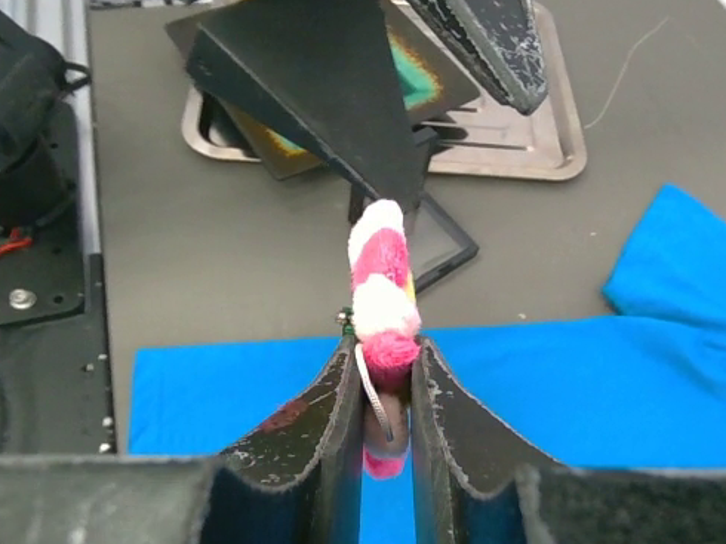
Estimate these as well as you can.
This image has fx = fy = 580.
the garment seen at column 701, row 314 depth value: 0.423 metres
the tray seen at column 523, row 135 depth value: 0.524 metres
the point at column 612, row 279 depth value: 0.430 metres
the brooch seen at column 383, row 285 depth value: 0.125 metres
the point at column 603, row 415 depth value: 0.386 metres
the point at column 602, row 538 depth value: 0.031 metres
